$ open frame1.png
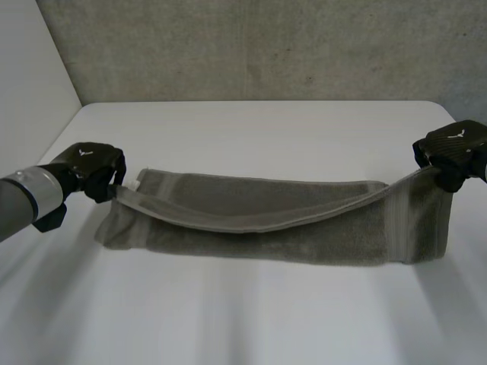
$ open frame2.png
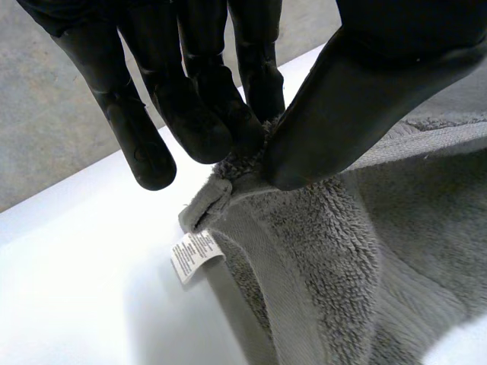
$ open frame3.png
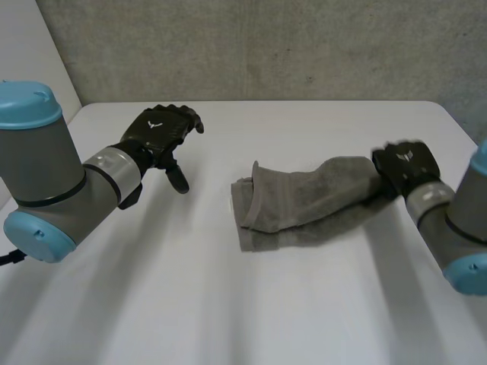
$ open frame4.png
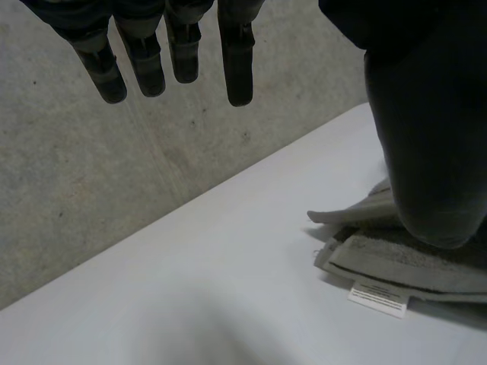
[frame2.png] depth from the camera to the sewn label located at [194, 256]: 0.266m.
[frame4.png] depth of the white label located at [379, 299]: 0.245m.
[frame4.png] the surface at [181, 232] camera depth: 0.526m.
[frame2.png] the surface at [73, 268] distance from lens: 0.316m.
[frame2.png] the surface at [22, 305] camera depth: 0.295m.
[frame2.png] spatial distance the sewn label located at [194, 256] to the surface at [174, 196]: 0.122m.
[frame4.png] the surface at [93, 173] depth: 0.558m.
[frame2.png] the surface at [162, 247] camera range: 0.295m.
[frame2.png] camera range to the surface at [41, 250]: 0.372m.
